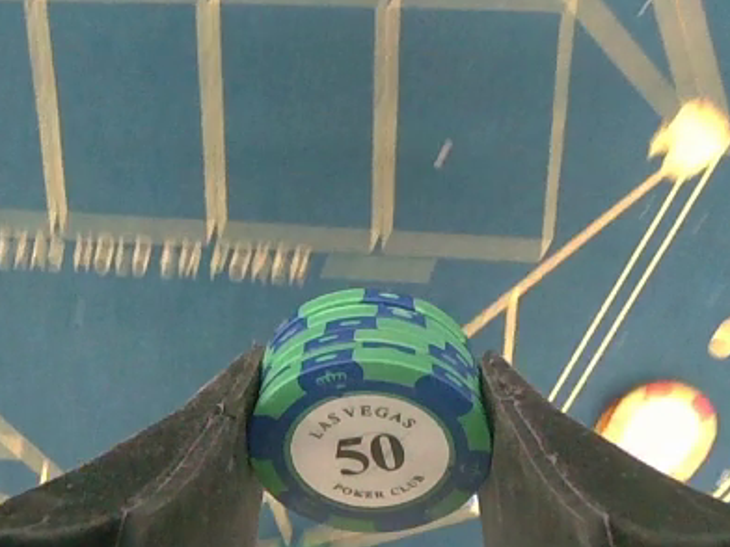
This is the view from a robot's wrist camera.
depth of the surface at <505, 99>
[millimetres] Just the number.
253
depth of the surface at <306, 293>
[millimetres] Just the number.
284
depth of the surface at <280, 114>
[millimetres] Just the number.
263
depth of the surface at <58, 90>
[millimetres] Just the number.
269
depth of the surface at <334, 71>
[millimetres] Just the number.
256
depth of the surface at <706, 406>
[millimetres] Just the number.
270
